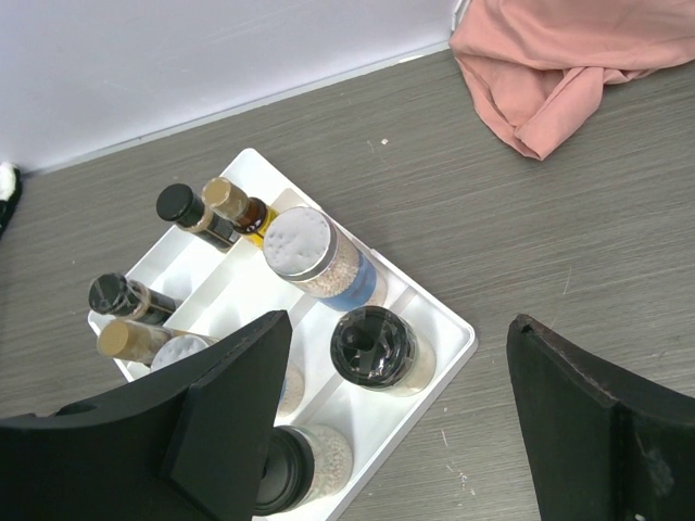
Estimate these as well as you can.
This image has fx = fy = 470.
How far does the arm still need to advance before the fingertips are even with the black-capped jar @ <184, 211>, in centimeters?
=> 25.0 cm along the approach axis.
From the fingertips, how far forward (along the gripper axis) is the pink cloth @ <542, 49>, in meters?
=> Looks like 0.376 m.
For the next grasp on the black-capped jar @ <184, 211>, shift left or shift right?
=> From what I can see, left.
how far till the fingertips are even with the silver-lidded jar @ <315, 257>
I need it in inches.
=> I'd say 5.7 in.
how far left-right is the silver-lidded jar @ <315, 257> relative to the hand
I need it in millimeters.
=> Just about 61 mm to the left.
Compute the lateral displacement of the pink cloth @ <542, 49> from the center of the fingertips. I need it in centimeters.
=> Just about 14.0 cm to the right.
